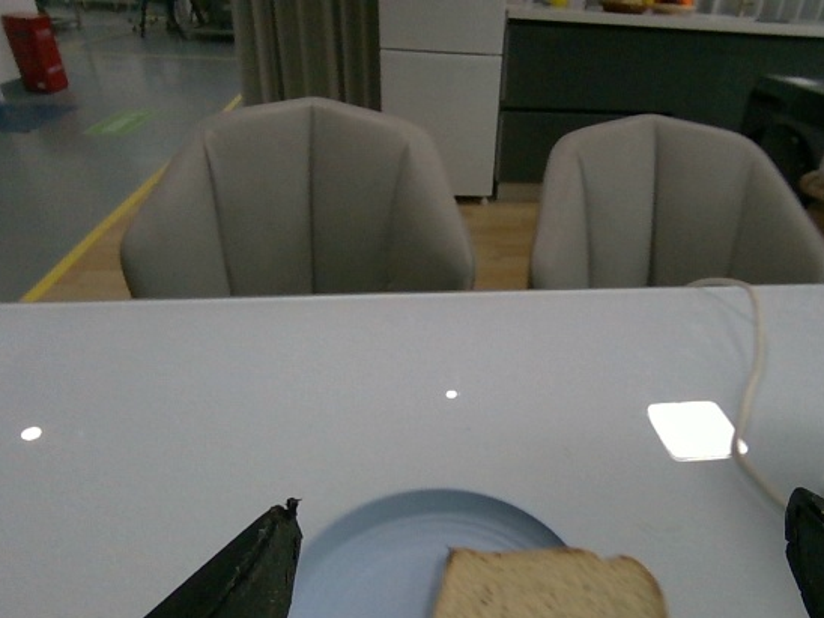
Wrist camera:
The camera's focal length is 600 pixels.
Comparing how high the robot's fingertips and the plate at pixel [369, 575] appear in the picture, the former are higher.
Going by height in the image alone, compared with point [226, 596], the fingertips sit higher.
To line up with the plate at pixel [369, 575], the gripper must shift left.
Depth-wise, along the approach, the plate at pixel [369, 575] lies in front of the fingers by 20.0 cm.
